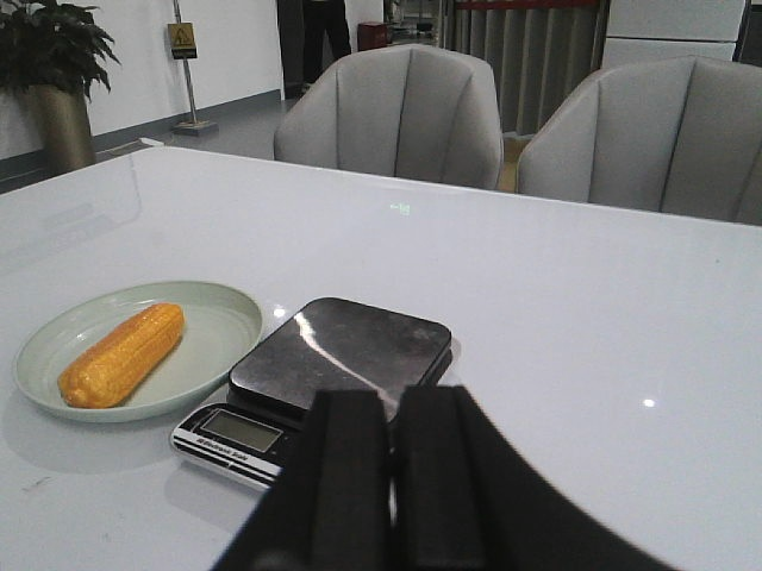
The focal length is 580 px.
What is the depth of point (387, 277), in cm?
65.2
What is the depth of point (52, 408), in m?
0.418
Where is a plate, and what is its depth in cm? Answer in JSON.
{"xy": [223, 318], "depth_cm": 56.0}
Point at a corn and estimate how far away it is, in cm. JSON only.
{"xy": [104, 375], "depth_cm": 43.4}
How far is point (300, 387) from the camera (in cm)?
41.9
